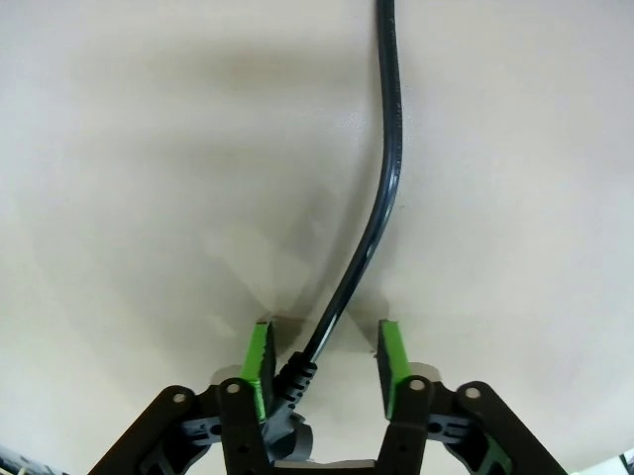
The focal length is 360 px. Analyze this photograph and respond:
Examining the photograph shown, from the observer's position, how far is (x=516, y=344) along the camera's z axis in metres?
0.167

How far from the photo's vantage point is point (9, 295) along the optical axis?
0.463 ft

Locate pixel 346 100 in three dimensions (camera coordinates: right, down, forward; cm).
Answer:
(1.0, -5.0, 11.9)

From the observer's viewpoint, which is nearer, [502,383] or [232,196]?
[232,196]

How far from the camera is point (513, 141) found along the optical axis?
0.413ft

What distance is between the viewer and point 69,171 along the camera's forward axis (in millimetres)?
121

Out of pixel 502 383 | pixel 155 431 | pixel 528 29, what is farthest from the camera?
pixel 502 383

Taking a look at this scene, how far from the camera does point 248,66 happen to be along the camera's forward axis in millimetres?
112

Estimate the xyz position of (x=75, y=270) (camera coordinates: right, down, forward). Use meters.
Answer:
(-0.110, 0.012, 0.138)

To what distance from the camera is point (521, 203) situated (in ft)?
0.447

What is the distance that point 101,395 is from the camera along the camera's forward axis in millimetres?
167

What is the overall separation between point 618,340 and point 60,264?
1.086ft

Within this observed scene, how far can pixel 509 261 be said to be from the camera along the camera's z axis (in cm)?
14.7

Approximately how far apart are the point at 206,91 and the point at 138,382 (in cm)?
14.6

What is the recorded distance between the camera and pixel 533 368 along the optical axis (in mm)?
175

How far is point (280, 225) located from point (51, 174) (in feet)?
0.335

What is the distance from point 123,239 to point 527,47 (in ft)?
0.599

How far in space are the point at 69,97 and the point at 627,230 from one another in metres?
0.275

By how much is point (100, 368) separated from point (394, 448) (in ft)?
0.521

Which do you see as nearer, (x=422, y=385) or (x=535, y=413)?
(x=422, y=385)

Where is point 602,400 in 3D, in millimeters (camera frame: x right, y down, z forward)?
(229, 124, 202)

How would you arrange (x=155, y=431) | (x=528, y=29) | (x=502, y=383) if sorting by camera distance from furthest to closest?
1. (x=502, y=383)
2. (x=528, y=29)
3. (x=155, y=431)
